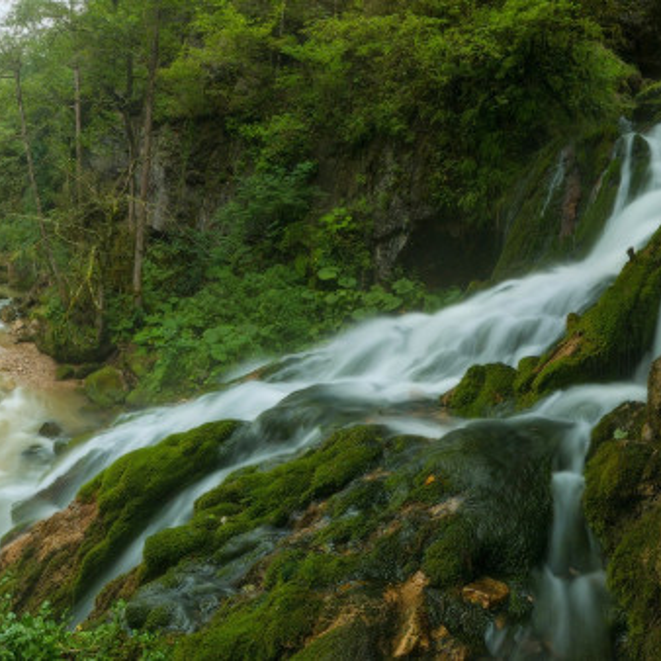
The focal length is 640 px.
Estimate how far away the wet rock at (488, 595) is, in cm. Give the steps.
Edges: (464, 585), (507, 599)
Real span ≈ 25.9 cm
Apparent span = √((507 - 464)² + (599 - 585)²) = 45 px
Distance = focal length × real span / apparent span = 640 × 25.9 / 45 = 368.4 cm
